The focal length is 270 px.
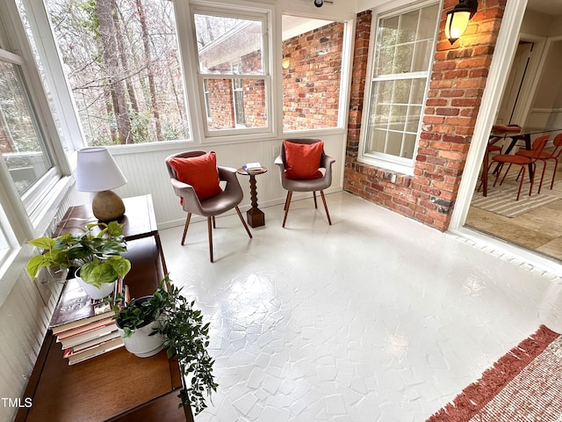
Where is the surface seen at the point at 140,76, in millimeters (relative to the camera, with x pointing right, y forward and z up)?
(-1232, 2391, 1179)

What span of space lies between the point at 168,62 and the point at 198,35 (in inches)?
14.7

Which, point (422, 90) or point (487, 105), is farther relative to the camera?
point (422, 90)

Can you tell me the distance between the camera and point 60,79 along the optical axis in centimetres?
210

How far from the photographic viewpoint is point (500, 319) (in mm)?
1634

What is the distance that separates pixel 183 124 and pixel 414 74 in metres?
2.33

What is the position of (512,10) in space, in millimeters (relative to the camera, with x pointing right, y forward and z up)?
(1646, 1945, 1428)

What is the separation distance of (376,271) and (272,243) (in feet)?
3.06

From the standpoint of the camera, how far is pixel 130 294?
47.8 inches

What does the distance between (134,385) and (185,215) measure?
2258 mm

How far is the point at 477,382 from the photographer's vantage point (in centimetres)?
129

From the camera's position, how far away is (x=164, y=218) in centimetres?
282

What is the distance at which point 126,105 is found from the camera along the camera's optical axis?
2.41 meters

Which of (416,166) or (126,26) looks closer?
(126,26)

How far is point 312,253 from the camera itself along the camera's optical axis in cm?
237

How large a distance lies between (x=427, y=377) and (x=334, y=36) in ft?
11.6

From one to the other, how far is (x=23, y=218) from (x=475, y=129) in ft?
9.75

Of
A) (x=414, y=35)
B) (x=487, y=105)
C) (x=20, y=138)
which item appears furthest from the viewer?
(x=414, y=35)

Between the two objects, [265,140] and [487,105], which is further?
[265,140]

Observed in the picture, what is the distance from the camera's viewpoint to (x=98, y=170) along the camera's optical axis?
1449 mm

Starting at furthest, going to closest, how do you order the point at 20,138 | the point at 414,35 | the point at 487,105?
the point at 414,35 > the point at 487,105 > the point at 20,138

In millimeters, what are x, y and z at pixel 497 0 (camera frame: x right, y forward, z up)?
(1545, 1952, 1502)

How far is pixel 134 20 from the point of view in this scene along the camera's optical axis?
7.45 feet
